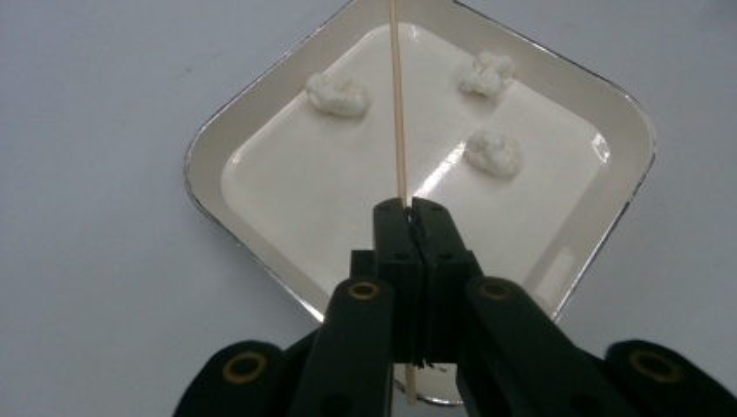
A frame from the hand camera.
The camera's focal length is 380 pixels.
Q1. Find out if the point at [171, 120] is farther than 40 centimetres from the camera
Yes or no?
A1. no

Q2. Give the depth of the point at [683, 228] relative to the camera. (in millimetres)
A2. That's 153 millimetres.

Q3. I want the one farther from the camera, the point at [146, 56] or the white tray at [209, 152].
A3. The point at [146, 56], by depth.

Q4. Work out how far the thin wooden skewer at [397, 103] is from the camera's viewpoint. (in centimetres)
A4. 17.6 centimetres.

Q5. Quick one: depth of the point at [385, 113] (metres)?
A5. 0.176 metres from the camera.

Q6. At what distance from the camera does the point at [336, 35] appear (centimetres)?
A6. It's about 18.3 centimetres away.

